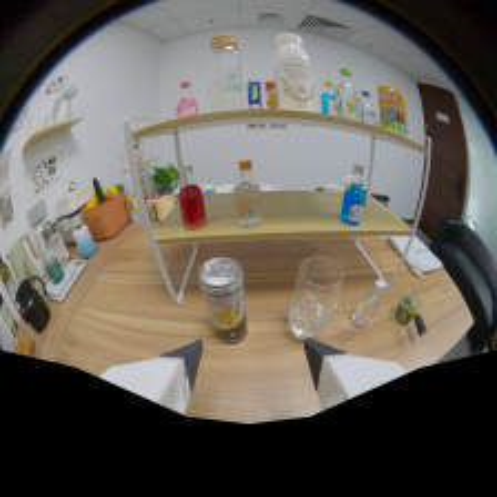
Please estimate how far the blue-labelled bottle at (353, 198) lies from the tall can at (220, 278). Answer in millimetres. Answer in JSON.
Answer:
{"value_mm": 230}
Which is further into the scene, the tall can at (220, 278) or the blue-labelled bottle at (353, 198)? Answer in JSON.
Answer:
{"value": "blue-labelled bottle"}
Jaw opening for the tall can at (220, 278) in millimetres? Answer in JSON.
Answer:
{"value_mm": 49}
